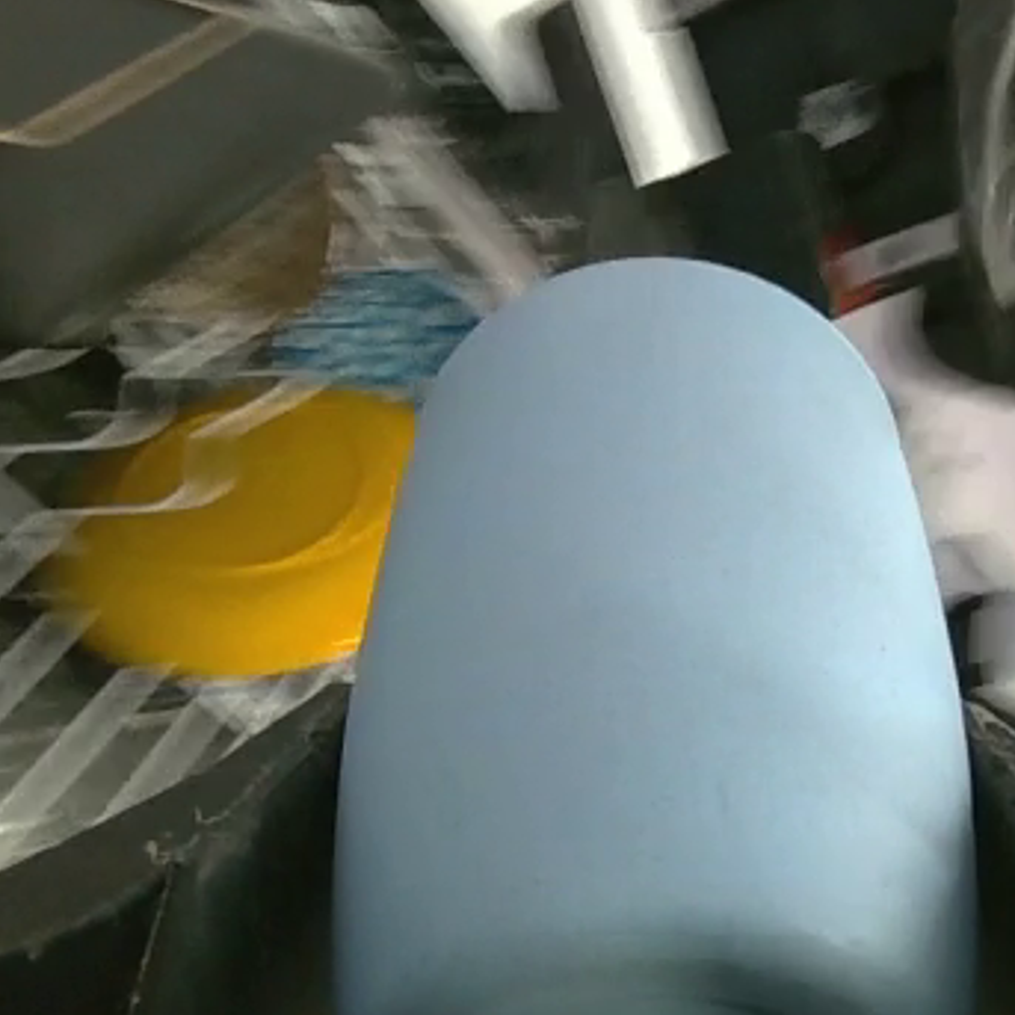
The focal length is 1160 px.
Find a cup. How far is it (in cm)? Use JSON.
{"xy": [646, 590], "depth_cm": 10.7}
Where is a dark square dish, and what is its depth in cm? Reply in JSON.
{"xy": [28, 102], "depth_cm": 33.3}
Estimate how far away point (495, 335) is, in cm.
14.9
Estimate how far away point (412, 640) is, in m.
0.113
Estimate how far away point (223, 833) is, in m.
0.093
